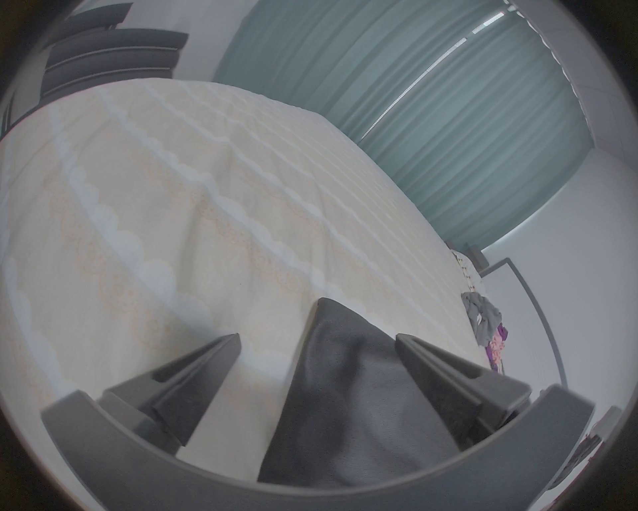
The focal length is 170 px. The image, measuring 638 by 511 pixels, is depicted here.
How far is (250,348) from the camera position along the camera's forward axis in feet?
0.272

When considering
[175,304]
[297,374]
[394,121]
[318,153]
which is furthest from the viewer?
[394,121]

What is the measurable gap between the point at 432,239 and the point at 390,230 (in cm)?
59.6

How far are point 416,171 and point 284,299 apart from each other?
5.173ft

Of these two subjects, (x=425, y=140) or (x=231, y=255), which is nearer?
(x=231, y=255)

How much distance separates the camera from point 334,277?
0.157 metres

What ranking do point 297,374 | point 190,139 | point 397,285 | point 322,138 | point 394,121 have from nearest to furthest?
point 297,374
point 190,139
point 397,285
point 322,138
point 394,121

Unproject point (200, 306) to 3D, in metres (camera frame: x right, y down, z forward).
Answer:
(-0.061, 0.027, 0.078)

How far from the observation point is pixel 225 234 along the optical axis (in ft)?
0.356

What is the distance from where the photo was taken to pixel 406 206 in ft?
2.527

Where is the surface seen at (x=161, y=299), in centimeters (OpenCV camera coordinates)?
(-7.7, 2.2, 6.6)

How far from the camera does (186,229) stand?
9.2 cm

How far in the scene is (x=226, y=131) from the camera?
17.6 cm

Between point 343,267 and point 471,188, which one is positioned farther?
point 471,188

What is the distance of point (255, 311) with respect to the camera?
9.6cm

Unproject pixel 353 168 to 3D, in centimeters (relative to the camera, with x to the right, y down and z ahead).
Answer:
(10.9, -26.4, 48.0)

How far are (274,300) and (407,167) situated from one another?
1.557 m

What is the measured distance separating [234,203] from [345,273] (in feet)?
0.391

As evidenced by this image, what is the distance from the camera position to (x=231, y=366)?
71 millimetres

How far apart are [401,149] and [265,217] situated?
4.881 feet

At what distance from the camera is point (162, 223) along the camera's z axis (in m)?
0.082

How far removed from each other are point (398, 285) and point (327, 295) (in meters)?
0.146

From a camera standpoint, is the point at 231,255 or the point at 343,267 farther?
the point at 343,267
